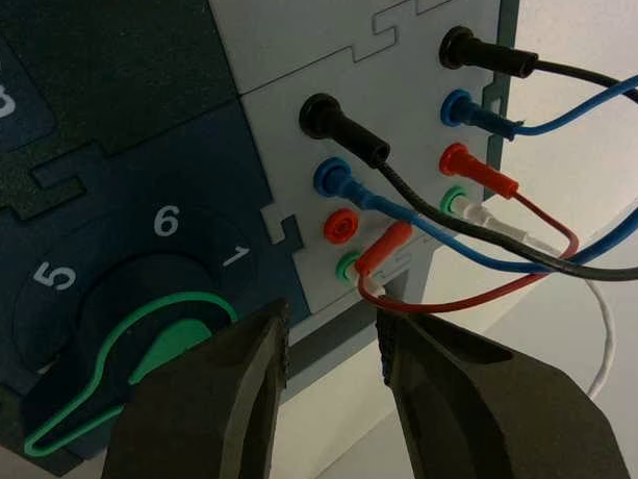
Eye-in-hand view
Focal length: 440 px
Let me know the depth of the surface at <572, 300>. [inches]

21.0 inches.

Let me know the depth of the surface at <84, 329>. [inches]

4.6 inches.

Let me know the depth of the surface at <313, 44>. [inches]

4.8 inches.

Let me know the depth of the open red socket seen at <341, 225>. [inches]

6.5 inches.

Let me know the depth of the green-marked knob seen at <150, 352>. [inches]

4.7 inches.

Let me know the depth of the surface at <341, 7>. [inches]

4.7 inches.

